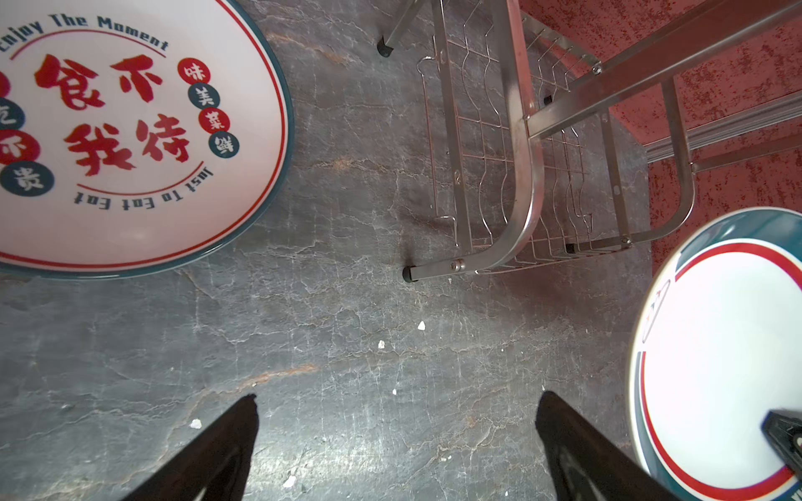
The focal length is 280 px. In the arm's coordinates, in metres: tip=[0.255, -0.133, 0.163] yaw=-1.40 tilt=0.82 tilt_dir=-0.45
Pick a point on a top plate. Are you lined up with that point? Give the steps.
Top plate: pixel (146, 107)
Where the gripper would land if it went straight down: (295, 345)
Offset right in the picture ≈ -0.104 m
Offset up in the picture ≈ 0.148 m
Picture right, in the arm's axes = (cos(yaw), sin(yaw)) = (cos(-1.40), sin(-1.40)) = (0.170, -0.985)
Picture up, in the arm's axes = (-sin(yaw), cos(yaw)) = (0.985, 0.170)
Move = offset right × picture right + offset up × picture up = -0.104 × (0.170, -0.985) + 0.148 × (0.985, 0.170) = (0.128, 0.128) m
Target = tip + move = (0.255, -0.133) + (0.128, 0.128) = (0.383, -0.005) m
Distance to move = √(0.128² + 0.128²) = 0.181 m
Lined up (within 0.02 m)? 0.181 ≥ 0.02, so no
